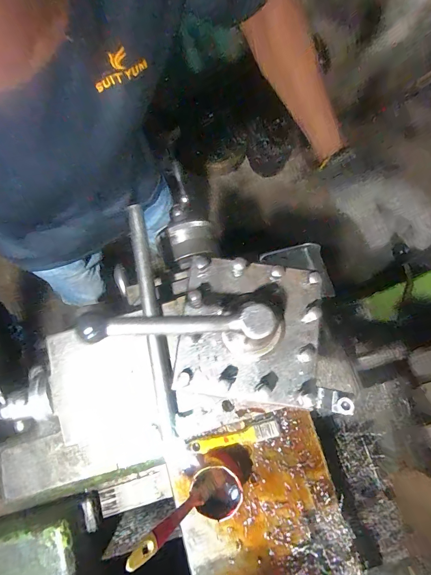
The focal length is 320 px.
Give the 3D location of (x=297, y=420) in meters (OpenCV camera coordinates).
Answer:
(0.114, 0.185, 0.448)

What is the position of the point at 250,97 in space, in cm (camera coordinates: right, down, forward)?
(13.6, -74.7, 126.7)

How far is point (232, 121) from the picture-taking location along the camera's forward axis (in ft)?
4.35

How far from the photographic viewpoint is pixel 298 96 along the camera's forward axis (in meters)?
0.43

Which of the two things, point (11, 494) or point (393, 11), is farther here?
point (393, 11)

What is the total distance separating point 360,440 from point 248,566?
0.29 m

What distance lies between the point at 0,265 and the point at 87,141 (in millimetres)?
1348

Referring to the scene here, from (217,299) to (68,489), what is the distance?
40.2cm

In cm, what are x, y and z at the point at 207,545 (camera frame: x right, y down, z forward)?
(-1.0, 33.6, 42.1)

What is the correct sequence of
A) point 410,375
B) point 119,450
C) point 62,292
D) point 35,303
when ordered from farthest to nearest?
point 35,303 > point 62,292 > point 410,375 > point 119,450

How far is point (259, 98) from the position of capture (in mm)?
1255

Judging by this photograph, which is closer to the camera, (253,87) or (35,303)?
(253,87)

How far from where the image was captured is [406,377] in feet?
2.12

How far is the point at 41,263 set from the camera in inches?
24.93

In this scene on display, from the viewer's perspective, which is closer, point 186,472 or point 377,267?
point 186,472

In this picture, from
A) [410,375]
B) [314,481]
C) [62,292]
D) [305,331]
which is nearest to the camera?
[305,331]

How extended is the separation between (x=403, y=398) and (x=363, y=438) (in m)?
0.13

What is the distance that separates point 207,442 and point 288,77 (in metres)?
0.50

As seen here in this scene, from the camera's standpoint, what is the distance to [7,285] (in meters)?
1.39

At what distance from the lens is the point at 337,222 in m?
1.40

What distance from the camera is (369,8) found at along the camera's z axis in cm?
111.9

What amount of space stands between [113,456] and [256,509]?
0.719 feet

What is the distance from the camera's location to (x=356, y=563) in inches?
16.16
